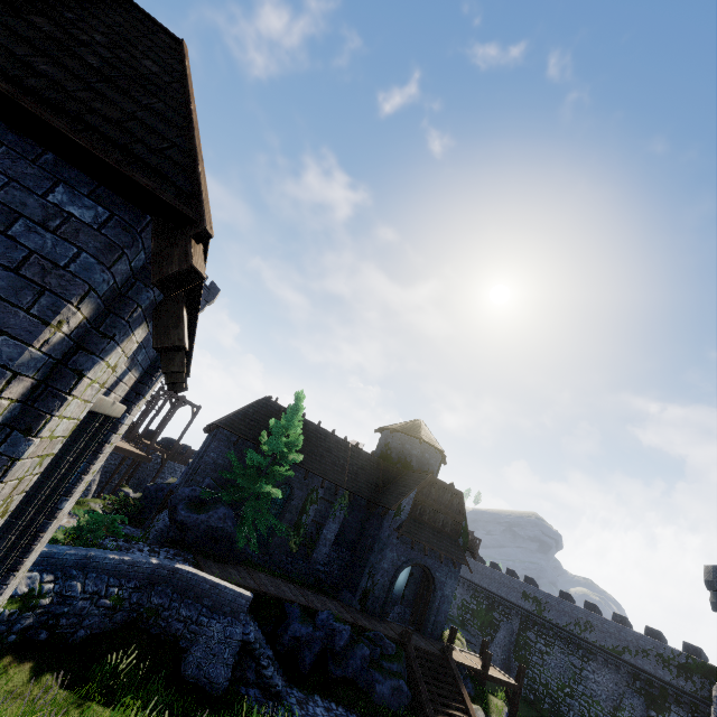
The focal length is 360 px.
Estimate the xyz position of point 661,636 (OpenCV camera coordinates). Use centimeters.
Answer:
(2863, 2631, 3388)

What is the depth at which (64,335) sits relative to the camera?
2.70m

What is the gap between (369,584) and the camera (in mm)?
21406

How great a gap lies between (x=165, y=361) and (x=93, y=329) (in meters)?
1.81

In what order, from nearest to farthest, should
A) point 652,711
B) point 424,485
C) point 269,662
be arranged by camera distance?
point 269,662 < point 424,485 < point 652,711

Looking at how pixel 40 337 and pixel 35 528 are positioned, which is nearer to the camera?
pixel 40 337

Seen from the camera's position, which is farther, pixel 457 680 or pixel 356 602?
pixel 356 602

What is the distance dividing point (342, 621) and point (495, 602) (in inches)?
1487

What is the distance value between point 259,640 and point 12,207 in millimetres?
16586

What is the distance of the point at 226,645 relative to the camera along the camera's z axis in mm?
12172

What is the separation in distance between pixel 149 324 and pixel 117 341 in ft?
2.45

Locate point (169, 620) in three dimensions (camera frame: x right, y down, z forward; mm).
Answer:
(-6249, 8659, 11867)

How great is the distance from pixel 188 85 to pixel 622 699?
158 ft

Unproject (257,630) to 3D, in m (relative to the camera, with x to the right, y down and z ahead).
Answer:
(-4.05, 10.85, 14.32)

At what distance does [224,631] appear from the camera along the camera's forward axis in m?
12.3

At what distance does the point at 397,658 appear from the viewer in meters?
17.2

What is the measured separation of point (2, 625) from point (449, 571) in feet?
74.3

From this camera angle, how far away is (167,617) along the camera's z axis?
39.0 feet

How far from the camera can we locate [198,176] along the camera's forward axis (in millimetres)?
2783

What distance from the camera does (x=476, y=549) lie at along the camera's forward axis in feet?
180

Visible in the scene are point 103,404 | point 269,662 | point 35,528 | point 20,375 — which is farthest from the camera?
point 269,662

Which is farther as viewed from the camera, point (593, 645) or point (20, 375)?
point (593, 645)

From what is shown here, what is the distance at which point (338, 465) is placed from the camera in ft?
83.1
